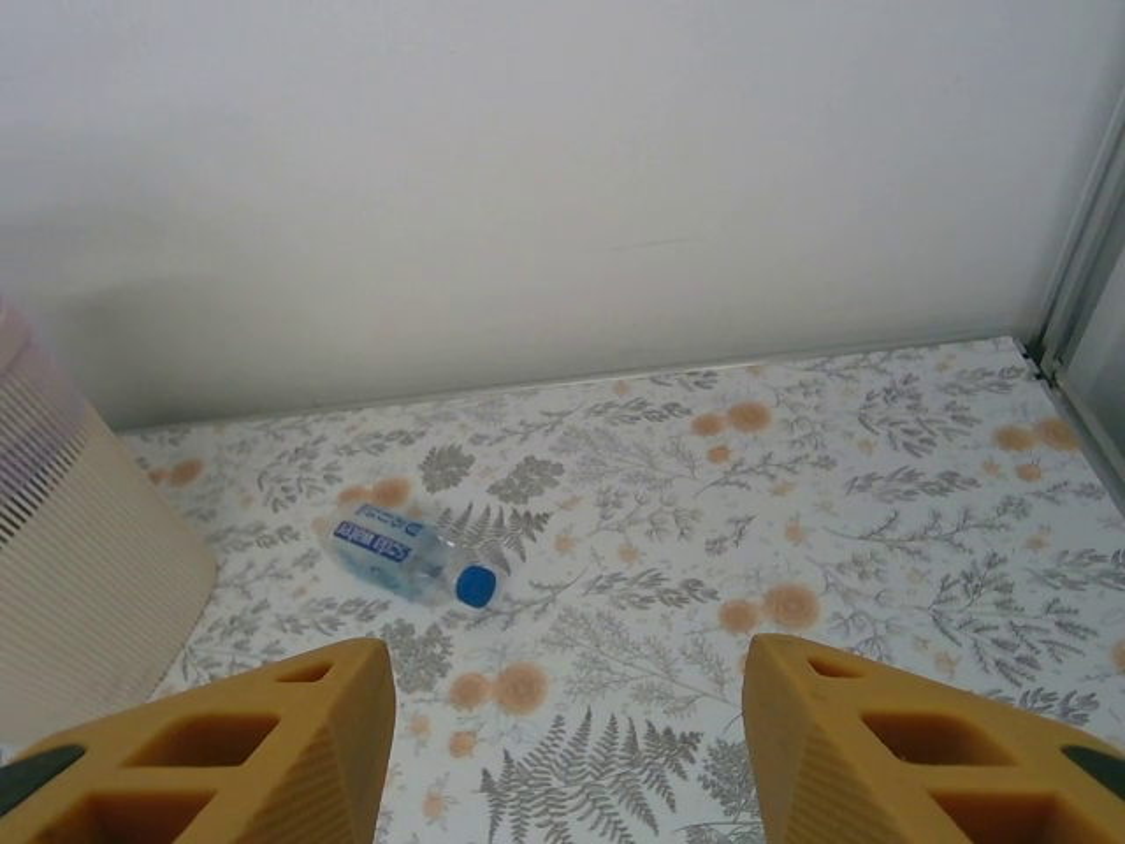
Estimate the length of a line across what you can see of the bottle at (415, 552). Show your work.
True size ~ 6.2 cm
Edges: (398, 592), (427, 526)
Apparent size = sqrt((427 - 398)**2 + (592 - 526)**2) = 72 px
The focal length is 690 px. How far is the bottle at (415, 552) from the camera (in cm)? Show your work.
Depth = focal length * true size / apparent size = 690 * 6.2 / 72 = 59.4 cm
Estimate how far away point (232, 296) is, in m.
0.753
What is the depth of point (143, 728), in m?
0.068
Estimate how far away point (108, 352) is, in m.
0.819
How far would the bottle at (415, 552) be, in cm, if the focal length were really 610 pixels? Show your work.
Depth = focal length * true size / apparent size = 610 * 6.2 / 72 = 52.5 cm
